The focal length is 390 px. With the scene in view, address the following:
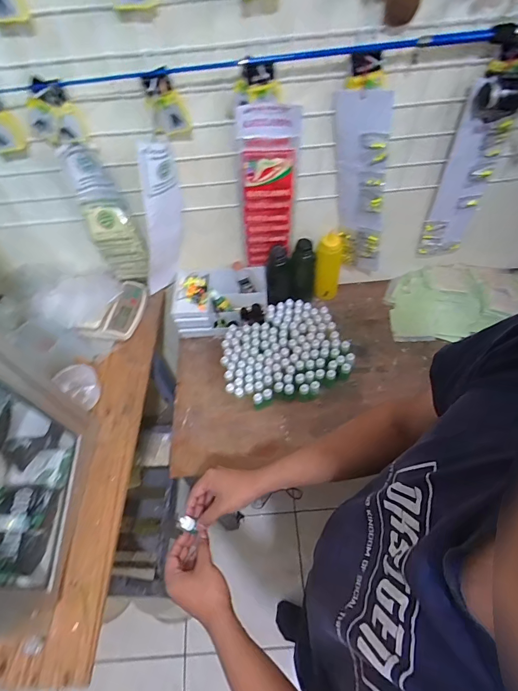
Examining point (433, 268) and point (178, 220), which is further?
point (433, 268)

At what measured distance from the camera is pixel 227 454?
819mm

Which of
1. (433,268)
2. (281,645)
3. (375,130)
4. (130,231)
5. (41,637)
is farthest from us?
(281,645)

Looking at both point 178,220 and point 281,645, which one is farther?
point 281,645

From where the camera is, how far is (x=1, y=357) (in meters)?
0.53

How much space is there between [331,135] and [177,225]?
37.3 cm

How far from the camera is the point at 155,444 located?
119.9 cm

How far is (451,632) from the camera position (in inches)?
8.73

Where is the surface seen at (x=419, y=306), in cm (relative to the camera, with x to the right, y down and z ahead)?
(39.8, -9.6, 96.0)

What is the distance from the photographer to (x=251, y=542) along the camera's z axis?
4.467ft

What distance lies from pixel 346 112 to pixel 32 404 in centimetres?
70.3

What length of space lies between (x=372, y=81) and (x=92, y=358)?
0.76 metres

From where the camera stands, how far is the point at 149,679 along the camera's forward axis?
1.16 metres

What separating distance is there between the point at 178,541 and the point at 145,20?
2.590 ft

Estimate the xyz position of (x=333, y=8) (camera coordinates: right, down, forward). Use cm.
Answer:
(11.1, -50.6, 58.1)

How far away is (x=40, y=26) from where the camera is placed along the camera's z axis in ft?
1.96

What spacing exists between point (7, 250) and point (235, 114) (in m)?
0.61

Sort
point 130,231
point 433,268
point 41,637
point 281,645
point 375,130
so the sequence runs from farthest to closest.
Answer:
point 281,645, point 433,268, point 130,231, point 375,130, point 41,637

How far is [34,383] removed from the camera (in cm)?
60.2

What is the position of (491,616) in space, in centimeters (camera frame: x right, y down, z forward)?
(12.5, 14.6, 20.8)

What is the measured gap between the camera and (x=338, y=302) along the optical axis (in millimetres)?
1022

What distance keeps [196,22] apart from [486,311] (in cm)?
83.3

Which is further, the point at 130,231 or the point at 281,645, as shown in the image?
the point at 281,645
